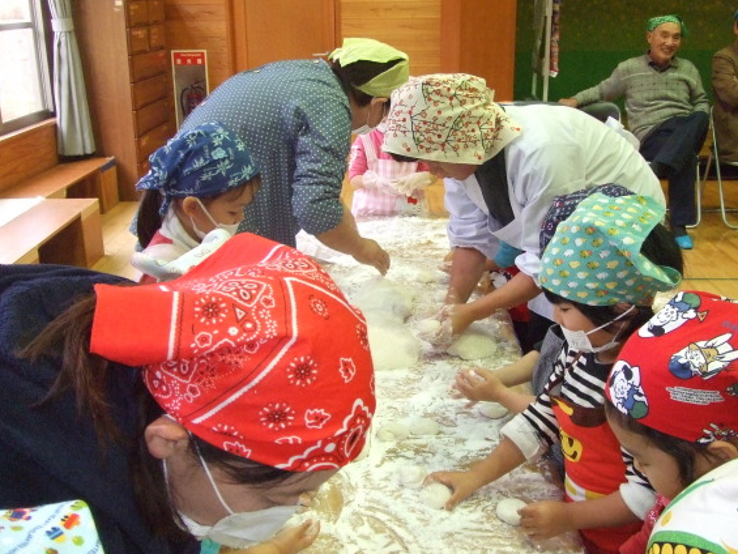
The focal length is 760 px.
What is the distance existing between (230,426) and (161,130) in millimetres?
5482

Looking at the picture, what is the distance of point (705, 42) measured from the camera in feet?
19.9

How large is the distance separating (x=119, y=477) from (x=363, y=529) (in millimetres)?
594

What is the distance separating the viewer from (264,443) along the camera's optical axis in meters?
0.67

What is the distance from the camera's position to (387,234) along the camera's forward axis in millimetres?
2591

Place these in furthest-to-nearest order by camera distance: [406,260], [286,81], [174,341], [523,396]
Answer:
1. [406,260]
2. [286,81]
3. [523,396]
4. [174,341]

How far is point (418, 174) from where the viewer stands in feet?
9.00

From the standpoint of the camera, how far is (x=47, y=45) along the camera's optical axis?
499 centimetres

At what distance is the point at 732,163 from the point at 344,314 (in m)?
4.66

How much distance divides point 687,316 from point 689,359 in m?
0.07

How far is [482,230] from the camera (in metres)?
2.11

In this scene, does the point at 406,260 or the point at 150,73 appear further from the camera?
the point at 150,73

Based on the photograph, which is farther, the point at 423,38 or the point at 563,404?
the point at 423,38

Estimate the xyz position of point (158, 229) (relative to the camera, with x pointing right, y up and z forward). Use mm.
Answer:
(-444, 101, 1598)

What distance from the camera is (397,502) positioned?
4.11 ft

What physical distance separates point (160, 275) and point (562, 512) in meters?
0.73

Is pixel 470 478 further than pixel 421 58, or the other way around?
pixel 421 58

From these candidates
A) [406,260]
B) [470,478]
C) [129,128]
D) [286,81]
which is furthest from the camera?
[129,128]

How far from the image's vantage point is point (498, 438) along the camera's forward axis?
1446 mm

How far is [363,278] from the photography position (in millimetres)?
2195

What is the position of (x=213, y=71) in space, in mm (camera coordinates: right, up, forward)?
(-1182, 1564, 5760)

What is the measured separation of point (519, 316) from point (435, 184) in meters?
1.13

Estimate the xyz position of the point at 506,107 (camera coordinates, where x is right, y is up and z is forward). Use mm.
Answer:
(340, 420, 1883)
